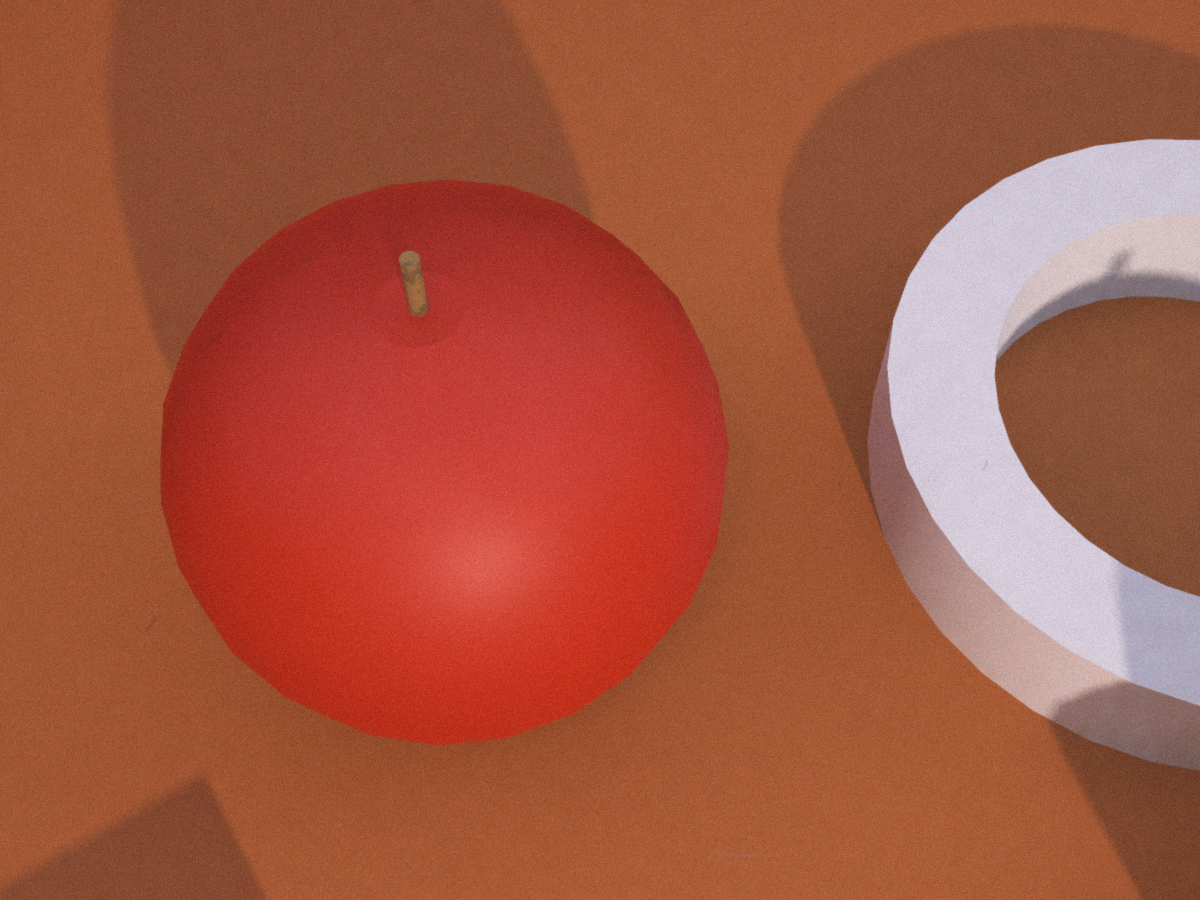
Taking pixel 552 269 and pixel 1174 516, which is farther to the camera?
pixel 1174 516

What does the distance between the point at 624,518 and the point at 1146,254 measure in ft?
0.437

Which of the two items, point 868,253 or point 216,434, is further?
point 868,253

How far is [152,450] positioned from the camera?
27.1 centimetres

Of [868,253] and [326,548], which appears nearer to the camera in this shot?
[326,548]

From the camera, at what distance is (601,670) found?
0.206m

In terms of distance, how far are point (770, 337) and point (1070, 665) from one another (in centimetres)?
8.6

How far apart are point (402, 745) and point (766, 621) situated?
0.063 meters

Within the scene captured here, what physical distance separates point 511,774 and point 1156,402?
0.439 ft

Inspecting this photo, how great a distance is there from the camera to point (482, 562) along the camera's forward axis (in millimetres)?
187

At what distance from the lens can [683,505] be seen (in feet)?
0.663

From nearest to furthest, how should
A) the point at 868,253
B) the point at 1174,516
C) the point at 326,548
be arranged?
the point at 326,548, the point at 1174,516, the point at 868,253

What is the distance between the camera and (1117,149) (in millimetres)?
273

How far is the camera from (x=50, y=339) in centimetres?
28.4

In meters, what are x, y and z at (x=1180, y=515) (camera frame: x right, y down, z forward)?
(0.101, 0.011, 0.262)

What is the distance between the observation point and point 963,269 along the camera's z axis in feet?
0.852

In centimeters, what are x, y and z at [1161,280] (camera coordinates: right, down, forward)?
(10.5, -3.2, 28.1)

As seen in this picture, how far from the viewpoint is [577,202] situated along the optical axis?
29.9cm

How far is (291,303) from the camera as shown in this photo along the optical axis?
0.643 ft

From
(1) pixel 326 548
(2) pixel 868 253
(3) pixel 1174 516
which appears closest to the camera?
(1) pixel 326 548

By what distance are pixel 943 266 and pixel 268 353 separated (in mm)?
123

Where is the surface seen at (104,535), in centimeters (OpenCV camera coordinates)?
(-8.6, 1.5, 26.3)

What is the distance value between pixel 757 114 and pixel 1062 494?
10.2 centimetres
